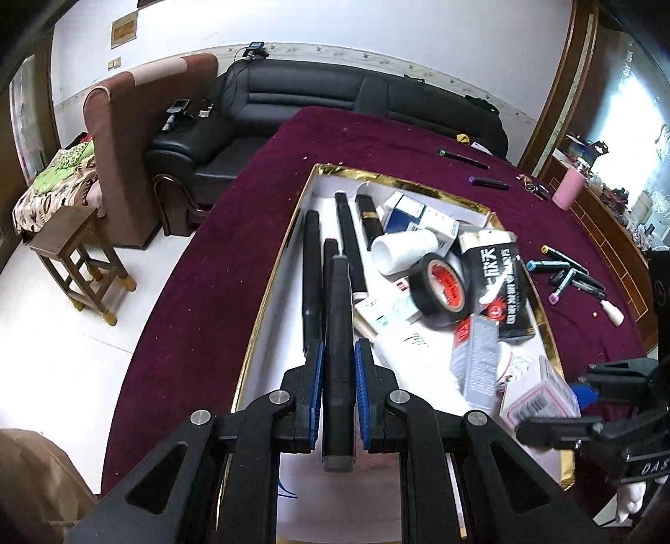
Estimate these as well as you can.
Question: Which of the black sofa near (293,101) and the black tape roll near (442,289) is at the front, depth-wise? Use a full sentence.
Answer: In this photo, of the black sofa near (293,101) and the black tape roll near (442,289), the one closer to the camera is the black tape roll.

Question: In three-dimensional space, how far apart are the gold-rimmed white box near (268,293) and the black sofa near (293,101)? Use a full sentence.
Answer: In the real scene, the gold-rimmed white box near (268,293) and the black sofa near (293,101) are separated by 55.3 in, point to point.

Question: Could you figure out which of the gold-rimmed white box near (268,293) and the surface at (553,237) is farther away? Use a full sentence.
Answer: Comparing the surface at (553,237) and the gold-rimmed white box near (268,293), the more distant object is the surface at (553,237).

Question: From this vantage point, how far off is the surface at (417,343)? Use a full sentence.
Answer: From the viewpoint of this photo, the surface at (417,343) is 6.2 in away.

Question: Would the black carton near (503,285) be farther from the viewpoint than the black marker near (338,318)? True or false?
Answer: True

